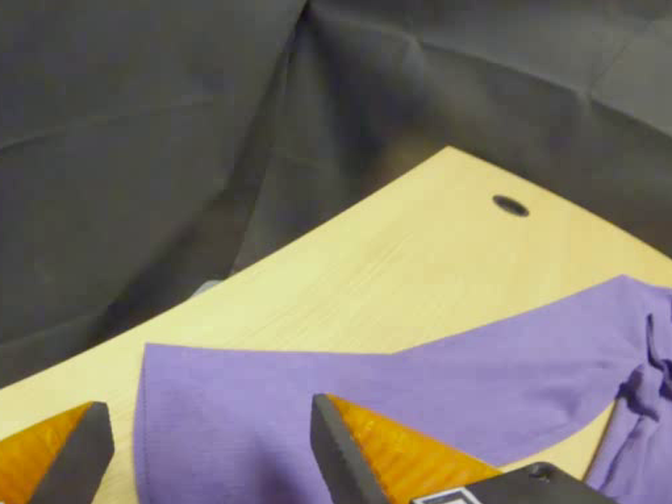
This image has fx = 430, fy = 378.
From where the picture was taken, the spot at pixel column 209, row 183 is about 946 mm away.
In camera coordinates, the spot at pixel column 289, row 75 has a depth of 987 mm.
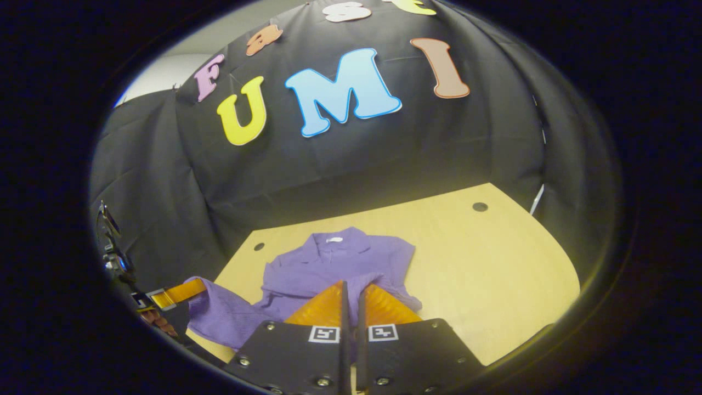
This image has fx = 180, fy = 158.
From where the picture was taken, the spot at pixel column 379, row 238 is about 488 mm away.
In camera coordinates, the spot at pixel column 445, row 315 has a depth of 234 mm.
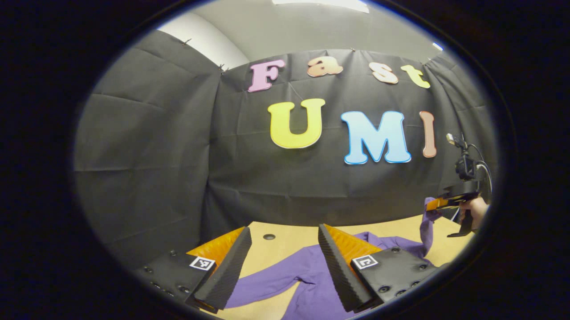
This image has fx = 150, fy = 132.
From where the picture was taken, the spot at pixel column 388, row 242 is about 393 mm away.
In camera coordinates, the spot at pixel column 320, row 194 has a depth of 727 mm.
